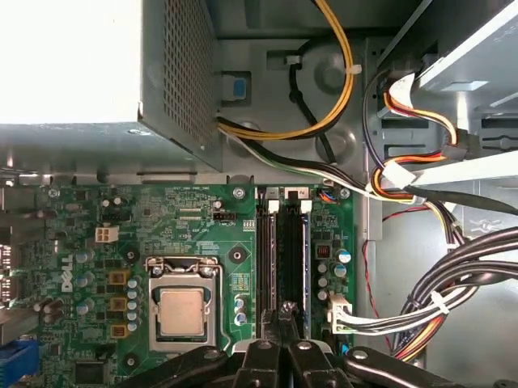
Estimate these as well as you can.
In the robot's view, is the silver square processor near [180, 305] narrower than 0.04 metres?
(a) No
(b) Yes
b
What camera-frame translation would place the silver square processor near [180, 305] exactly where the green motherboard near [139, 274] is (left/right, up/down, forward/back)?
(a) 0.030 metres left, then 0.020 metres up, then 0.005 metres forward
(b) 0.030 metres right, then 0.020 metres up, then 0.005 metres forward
a
